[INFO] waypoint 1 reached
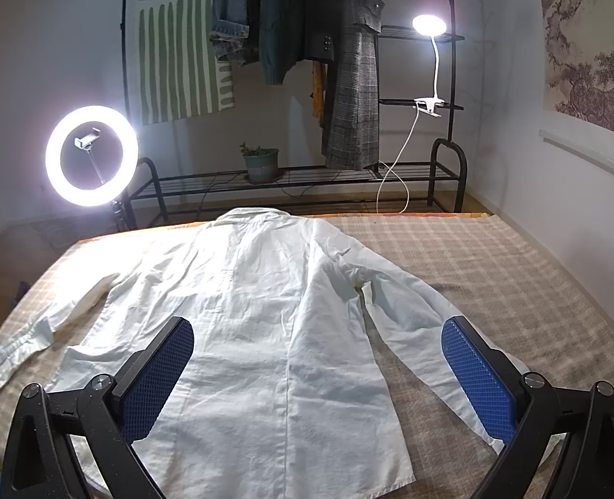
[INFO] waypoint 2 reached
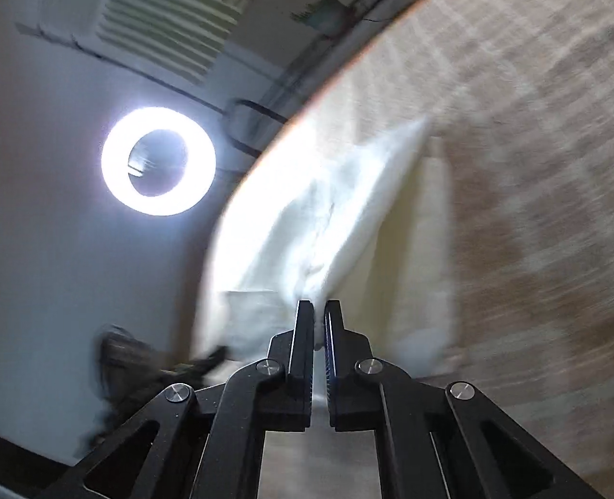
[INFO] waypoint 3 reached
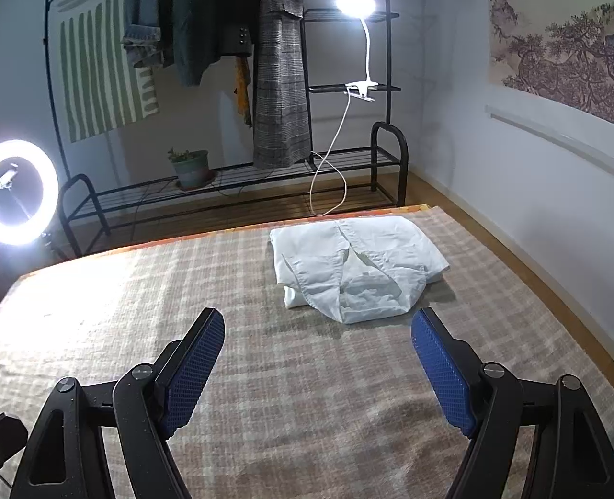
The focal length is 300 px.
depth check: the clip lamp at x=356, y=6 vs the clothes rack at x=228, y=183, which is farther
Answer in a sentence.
It would be the clothes rack.
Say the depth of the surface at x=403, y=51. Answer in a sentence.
I'd estimate 1215 mm.
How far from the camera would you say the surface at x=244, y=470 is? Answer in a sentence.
The camera is 246 mm from the surface at x=244, y=470.
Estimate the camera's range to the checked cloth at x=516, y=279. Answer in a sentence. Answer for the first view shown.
The camera is 434 mm from the checked cloth at x=516, y=279.
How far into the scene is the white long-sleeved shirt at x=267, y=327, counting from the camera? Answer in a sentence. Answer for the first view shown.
I'd estimate 384 mm.
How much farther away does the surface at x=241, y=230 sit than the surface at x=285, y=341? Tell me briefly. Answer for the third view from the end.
252 mm farther.
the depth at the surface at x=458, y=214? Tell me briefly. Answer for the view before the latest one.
Close to 197 mm.
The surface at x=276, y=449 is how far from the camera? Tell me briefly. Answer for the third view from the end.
Roughly 236 mm from the viewpoint.
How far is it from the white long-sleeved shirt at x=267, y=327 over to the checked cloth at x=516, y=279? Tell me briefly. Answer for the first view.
Best guess: 435 mm.
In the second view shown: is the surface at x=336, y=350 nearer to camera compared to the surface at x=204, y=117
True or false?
True
